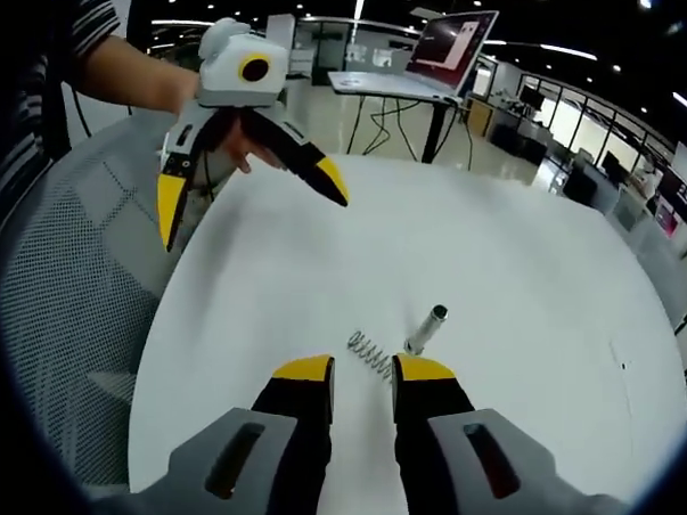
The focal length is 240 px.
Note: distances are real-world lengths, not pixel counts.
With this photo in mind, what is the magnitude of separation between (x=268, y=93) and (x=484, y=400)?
0.32 metres

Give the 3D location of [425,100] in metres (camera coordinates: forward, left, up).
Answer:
(0.380, -0.157, 0.307)

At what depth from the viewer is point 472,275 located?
0.25m

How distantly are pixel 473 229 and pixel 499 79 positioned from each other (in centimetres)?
604.9

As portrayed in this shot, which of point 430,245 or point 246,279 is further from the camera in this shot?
point 430,245

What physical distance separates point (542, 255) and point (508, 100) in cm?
523.9

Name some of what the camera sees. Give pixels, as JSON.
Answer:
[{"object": "grey mesh chair", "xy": [73, 303]}, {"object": "open laptop", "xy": [442, 46]}]

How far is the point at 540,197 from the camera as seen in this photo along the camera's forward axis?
0.46m

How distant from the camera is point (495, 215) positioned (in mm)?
347

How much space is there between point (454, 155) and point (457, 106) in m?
2.89

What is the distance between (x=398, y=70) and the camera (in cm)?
378.4

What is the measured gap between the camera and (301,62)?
395.2 centimetres

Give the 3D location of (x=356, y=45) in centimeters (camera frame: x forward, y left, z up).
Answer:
(362.2, -19.9, 448.8)

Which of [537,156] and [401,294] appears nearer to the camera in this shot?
[401,294]

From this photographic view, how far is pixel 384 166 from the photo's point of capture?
42.1 centimetres

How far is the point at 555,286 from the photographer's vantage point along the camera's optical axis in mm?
242

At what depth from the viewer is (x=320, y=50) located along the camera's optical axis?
3796 millimetres

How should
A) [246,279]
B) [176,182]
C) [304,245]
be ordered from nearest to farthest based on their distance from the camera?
[176,182]
[246,279]
[304,245]
